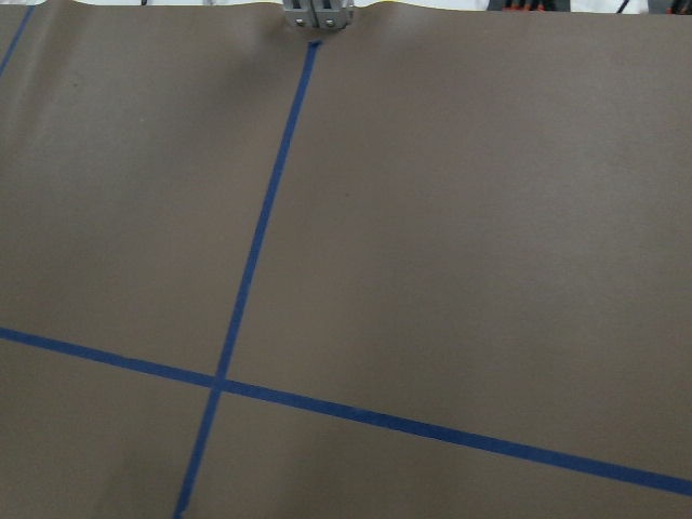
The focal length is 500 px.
From the camera, the point at <369, 135> is more distant than the point at <622, 385> by 11 centimeters.
The camera's distance to the point at <270, 37> comes out to 54 centimeters.
The distance between the lens and the point at <604, 103> is 44 centimeters.
Along the camera's viewing axis, the point at <613, 130> is 43 centimeters out.
The distance of the point at <270, 37> from the point at <369, 135> is about 17 centimeters.
The camera depth at the point at <486, 220> is 43 centimeters.
The camera sees the point at <422, 167> at a depth of 46 centimeters.
